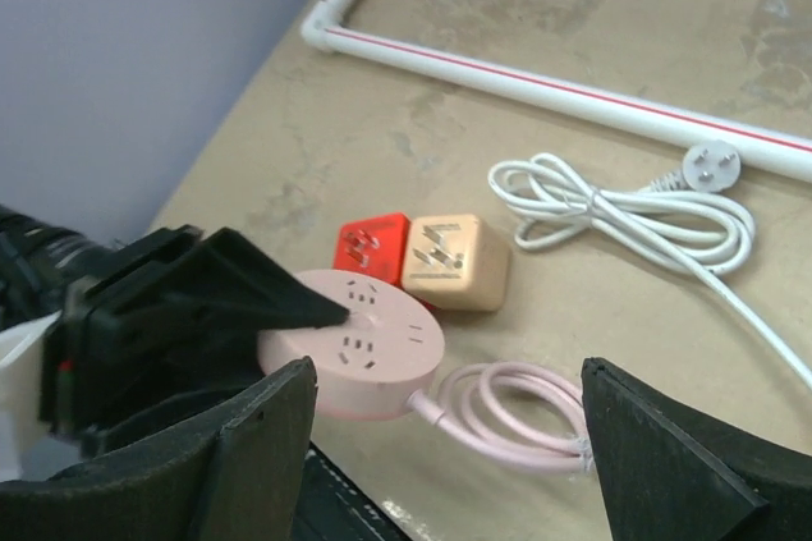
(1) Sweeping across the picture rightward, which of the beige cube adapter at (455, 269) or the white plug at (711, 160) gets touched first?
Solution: The beige cube adapter
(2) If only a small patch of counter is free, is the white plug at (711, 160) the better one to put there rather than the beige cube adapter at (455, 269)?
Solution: Yes
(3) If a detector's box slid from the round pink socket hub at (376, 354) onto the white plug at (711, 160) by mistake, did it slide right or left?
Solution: Right
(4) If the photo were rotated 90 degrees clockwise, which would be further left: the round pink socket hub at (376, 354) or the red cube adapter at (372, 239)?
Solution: The round pink socket hub
